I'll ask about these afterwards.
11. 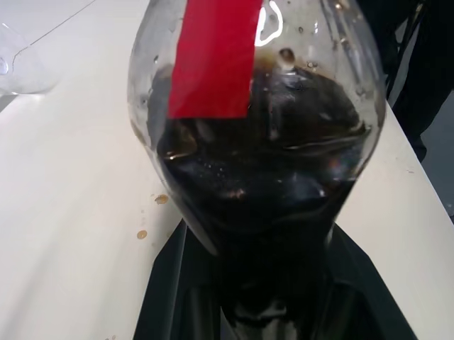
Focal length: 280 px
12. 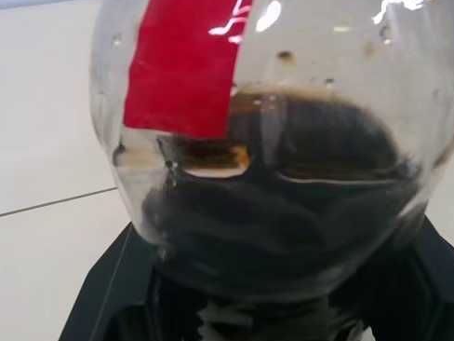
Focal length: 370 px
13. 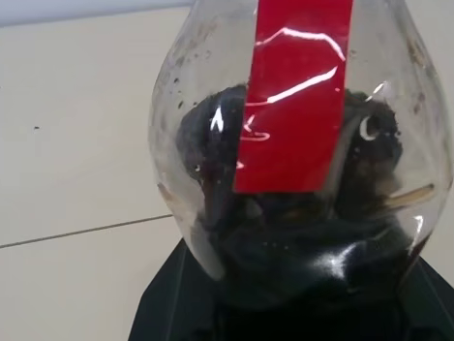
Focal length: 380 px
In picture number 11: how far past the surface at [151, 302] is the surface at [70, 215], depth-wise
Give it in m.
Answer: 0.098 metres
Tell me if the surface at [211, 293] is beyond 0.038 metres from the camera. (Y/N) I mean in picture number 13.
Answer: Y
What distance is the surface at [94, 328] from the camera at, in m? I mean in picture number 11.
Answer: 0.117 metres
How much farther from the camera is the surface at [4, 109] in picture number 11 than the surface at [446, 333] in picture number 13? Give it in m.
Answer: 0.176 metres
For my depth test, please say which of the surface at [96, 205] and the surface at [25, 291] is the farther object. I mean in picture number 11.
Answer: the surface at [96, 205]
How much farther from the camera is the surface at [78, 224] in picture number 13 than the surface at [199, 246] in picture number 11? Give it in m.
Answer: 0.148 metres
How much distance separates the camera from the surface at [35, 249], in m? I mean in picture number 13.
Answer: 0.207 metres
